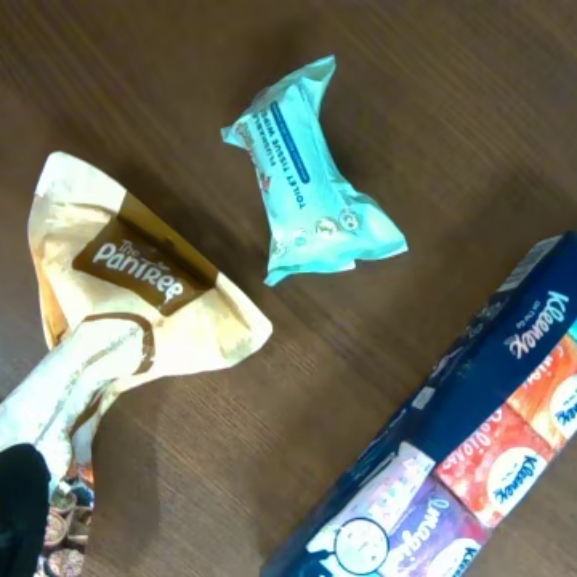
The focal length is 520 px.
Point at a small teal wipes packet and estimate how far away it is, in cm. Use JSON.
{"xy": [332, 229], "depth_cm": 28.2}
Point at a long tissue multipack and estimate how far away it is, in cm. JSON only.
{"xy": [451, 465], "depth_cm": 26.7}
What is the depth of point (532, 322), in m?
0.284
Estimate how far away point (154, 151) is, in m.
0.320
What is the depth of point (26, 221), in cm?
30.6
